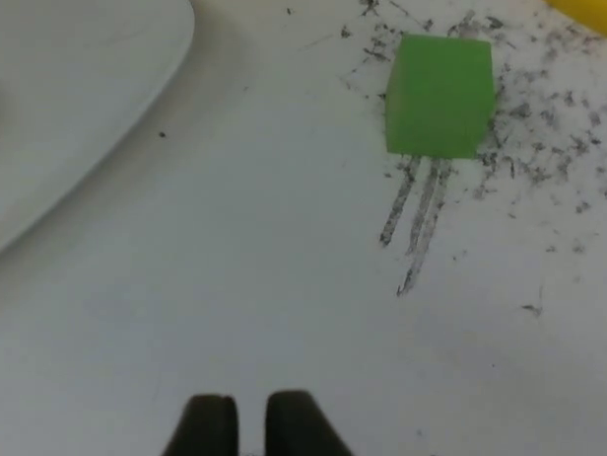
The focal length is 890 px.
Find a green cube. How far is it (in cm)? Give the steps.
Pixel: (440, 91)
Edge pixels: (435, 157), (445, 38)
Size in pixels = sqrt((445 - 435)^2 + (157 - 38)^2) = 119 px
Real size: about 4.7 cm
Depth = focal length * real size / size in pixels = 890 * 4.7 / 119 = 35.2 cm
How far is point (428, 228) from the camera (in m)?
0.348
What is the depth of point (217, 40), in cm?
39.6
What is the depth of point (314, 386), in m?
0.313
